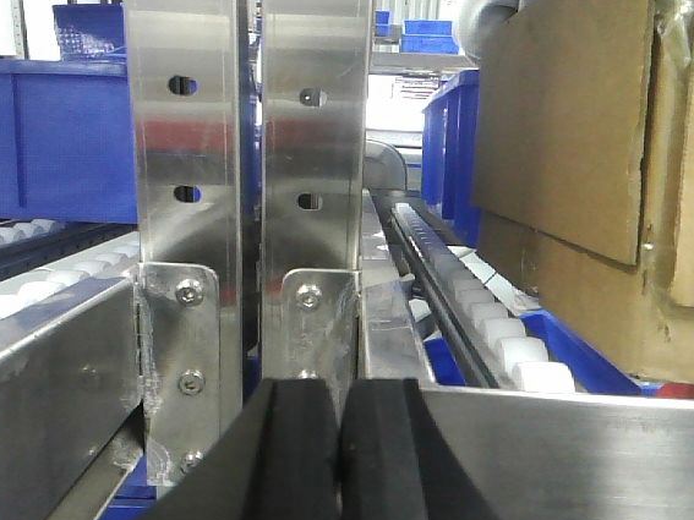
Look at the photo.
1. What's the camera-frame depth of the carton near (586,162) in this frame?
Roughly 32.3cm.
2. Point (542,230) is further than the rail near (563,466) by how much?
22.8cm.
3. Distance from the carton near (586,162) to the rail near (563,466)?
Just about 19.2cm.
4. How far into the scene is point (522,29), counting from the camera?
45.3cm.
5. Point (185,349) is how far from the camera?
Approximately 30.1cm.
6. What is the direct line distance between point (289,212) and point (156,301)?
Roughly 7.8cm in a straight line.
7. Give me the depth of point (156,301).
It's roughly 29.4cm from the lens.
